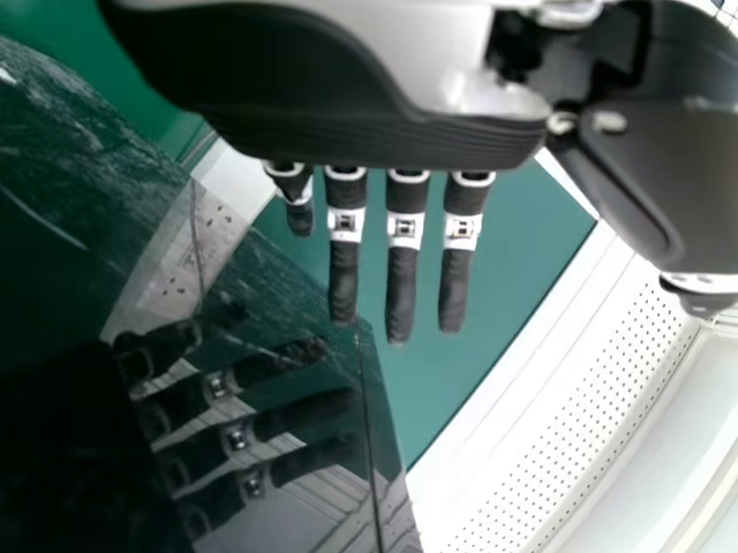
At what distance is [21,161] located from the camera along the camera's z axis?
0.435 ft

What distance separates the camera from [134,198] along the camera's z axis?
197 millimetres

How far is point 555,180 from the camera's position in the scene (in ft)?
2.540

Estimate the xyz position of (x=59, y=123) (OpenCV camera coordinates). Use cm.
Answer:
(-17.0, -7.5, 19.5)

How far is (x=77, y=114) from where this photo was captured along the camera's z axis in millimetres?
236

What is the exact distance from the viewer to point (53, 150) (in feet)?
0.540

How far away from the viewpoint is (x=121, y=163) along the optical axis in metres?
0.228

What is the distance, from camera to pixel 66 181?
0.152 m

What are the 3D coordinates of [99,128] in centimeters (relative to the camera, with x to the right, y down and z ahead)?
(-18.0, -8.8, 24.9)

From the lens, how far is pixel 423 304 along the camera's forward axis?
0.745 meters

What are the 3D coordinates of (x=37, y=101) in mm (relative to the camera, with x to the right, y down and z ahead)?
(-187, -90, 194)

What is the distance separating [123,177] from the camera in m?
0.209
